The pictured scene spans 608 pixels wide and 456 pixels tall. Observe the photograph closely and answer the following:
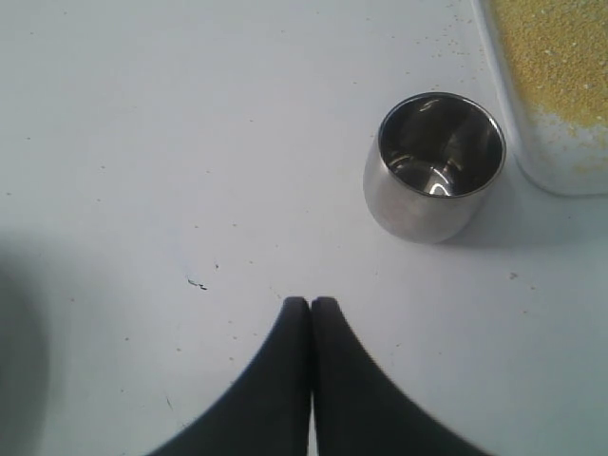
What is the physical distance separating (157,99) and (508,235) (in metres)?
0.274

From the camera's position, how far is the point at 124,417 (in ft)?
0.869

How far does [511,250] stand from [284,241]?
14.8 cm

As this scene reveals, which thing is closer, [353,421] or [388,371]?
[353,421]

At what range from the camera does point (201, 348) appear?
0.281 metres

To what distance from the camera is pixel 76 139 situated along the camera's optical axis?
349mm

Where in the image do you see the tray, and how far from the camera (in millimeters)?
(546, 166), 329 millimeters

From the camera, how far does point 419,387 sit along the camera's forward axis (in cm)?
27.0

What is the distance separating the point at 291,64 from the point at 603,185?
24.2 cm

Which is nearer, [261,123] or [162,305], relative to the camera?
[162,305]

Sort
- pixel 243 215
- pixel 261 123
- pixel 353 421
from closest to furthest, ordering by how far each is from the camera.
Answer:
pixel 353 421
pixel 243 215
pixel 261 123

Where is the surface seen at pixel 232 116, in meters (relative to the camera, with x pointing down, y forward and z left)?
(-0.069, 0.356, 0.053)

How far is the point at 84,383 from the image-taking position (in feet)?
0.896

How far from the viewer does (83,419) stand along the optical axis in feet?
0.868

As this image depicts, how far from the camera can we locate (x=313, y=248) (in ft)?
1.012

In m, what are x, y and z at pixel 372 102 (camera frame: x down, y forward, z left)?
(-0.080, 0.359, -0.054)

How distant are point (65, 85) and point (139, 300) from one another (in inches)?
7.54

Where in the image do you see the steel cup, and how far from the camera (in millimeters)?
(423, 203), 249 millimeters

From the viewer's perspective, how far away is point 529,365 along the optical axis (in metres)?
0.275
